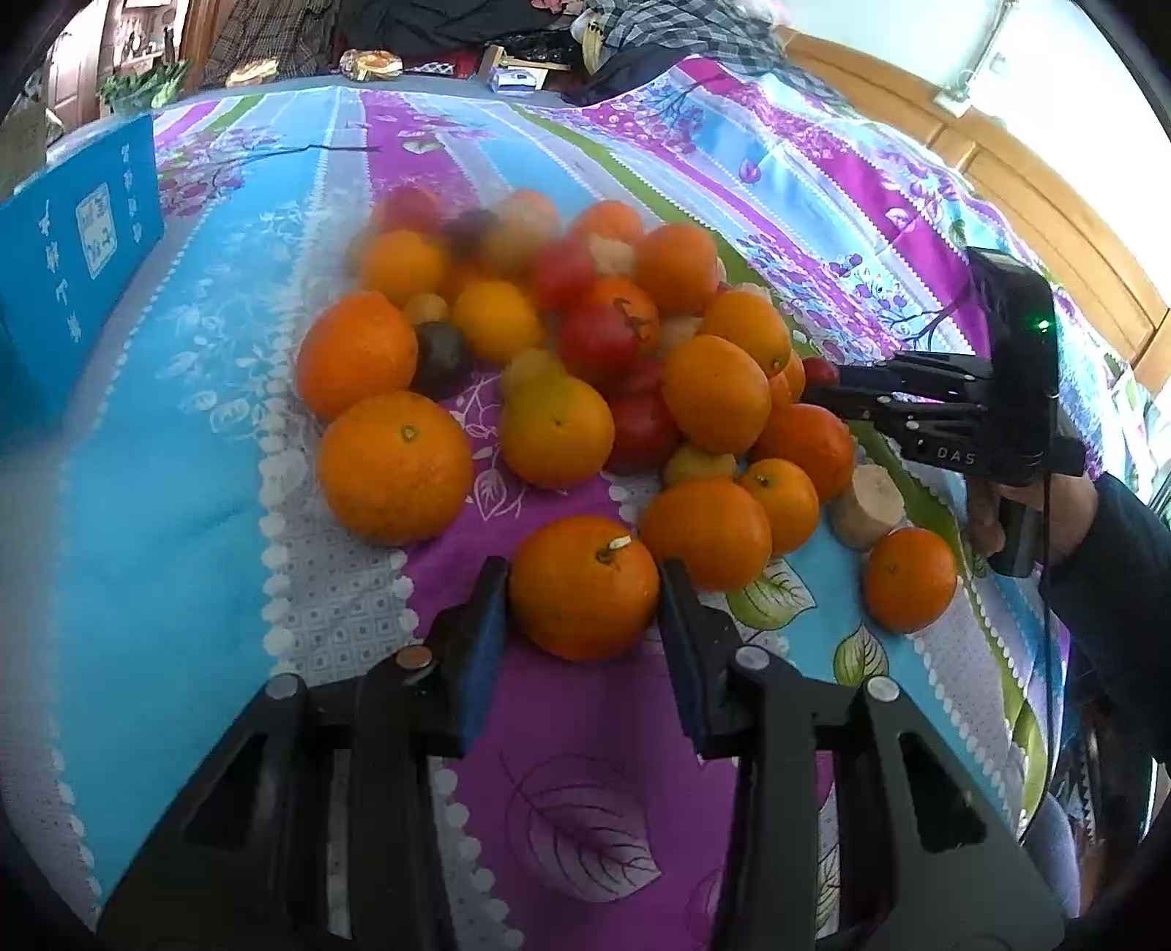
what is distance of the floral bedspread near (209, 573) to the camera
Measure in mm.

The depth is 85 mm.

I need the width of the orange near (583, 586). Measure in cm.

Looks like 3.6 cm.

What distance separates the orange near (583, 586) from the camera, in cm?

I'd say 9.8 cm.

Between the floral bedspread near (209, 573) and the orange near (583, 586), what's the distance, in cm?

It comes to 9.8 cm.

